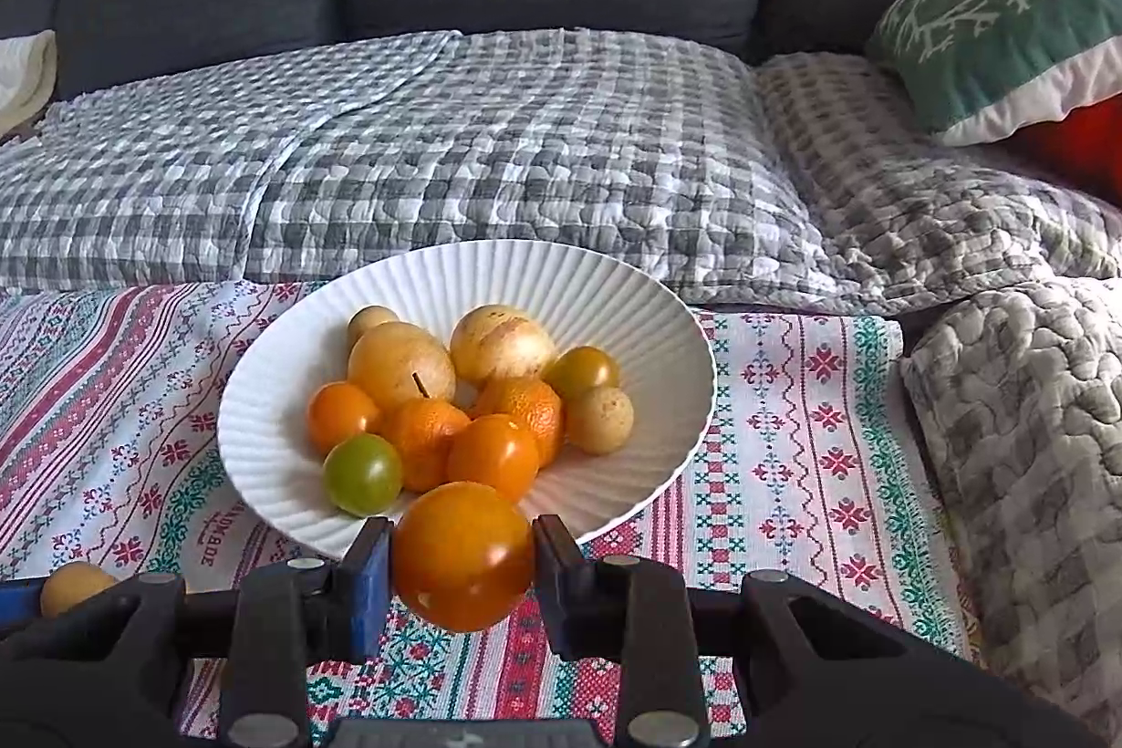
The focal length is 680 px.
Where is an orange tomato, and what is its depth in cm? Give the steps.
Pixel: (459, 547)
Opposite edges: (416, 612), (507, 502)
Span in pixels = sqrt((507 - 416)**2 + (612 - 502)**2) = 143 px
Physical span ~ 2.9 cm
Distance from the camera = focal length * physical span / span in pixels = 680 * 2.9 / 143 = 13.8 cm
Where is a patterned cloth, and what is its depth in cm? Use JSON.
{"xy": [18, 437], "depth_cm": 33.5}
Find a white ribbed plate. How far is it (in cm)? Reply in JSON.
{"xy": [586, 296], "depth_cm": 32.9}
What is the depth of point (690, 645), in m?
0.073
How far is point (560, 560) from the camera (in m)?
0.109
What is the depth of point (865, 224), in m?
0.346
